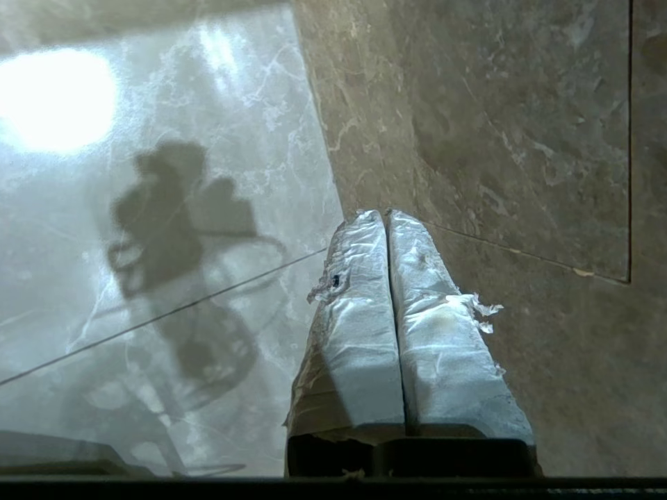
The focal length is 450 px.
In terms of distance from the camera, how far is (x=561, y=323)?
377 millimetres

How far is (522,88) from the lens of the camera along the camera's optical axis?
0.325m

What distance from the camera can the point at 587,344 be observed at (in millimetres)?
359

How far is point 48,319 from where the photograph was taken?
1.790 ft

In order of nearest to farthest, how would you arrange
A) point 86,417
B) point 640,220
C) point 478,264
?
point 640,220
point 478,264
point 86,417

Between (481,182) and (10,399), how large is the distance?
597mm

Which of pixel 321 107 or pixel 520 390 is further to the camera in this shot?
pixel 321 107

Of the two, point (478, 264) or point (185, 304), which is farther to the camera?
point (185, 304)

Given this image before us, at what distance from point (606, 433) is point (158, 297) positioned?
52.5 centimetres

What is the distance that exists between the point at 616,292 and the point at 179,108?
1.663 ft

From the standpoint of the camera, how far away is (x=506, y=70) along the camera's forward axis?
0.332 metres

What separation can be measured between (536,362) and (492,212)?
152 mm

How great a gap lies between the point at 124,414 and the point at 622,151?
25.31 inches

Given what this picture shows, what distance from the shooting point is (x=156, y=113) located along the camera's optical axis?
1.801 feet

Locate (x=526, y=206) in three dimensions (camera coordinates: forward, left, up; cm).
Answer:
(36.5, -15.9, 3.6)

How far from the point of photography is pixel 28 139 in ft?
1.638

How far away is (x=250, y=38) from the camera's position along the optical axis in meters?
0.577

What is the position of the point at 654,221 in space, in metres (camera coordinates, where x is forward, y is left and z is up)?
(0.274, -0.202, 0.018)

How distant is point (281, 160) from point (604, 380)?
46.2 centimetres

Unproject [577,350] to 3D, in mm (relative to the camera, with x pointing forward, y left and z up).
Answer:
(371, -207, -85)

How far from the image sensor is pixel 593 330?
34.8cm

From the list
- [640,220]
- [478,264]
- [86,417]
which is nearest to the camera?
[640,220]
